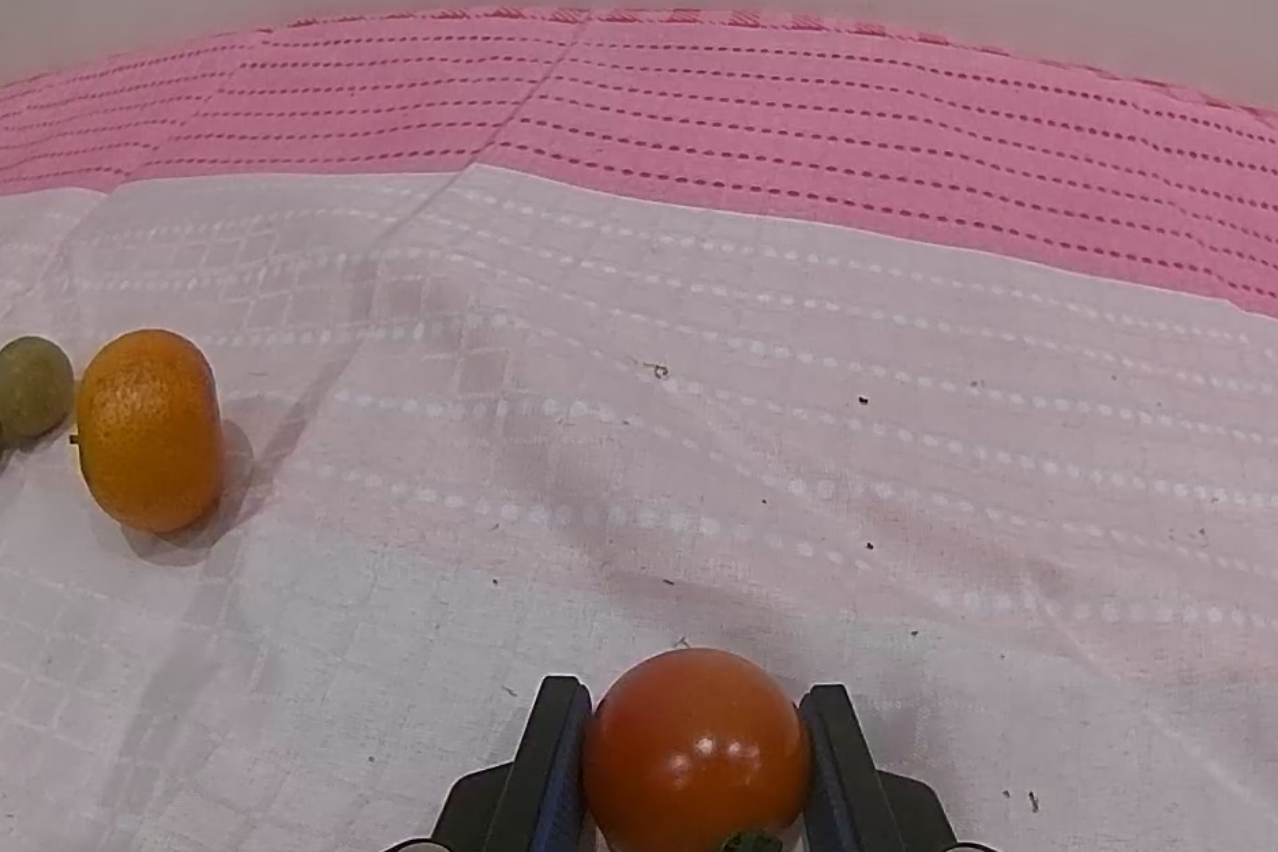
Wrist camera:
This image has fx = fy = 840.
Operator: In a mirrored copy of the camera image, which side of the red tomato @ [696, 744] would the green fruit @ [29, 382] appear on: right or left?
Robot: right
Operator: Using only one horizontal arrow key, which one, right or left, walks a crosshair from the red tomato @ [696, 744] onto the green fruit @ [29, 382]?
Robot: left
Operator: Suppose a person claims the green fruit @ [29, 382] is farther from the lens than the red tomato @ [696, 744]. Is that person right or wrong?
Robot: right
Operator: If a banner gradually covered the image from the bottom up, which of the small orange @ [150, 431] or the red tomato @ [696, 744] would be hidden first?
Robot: the red tomato
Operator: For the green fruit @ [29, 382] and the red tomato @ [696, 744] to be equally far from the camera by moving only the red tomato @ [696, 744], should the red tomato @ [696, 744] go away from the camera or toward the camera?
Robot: away from the camera
